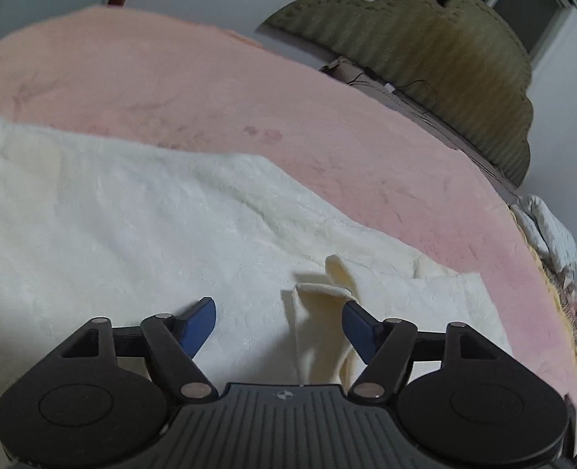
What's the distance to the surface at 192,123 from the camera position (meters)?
Maybe 0.288 m.
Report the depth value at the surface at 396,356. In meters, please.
Close to 0.076 m.
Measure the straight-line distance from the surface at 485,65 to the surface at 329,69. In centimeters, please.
101.1 cm or so.
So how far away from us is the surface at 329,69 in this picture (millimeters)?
The depth is 1234 mm.
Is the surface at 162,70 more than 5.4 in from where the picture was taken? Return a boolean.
true
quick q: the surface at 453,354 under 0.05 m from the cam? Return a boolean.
false
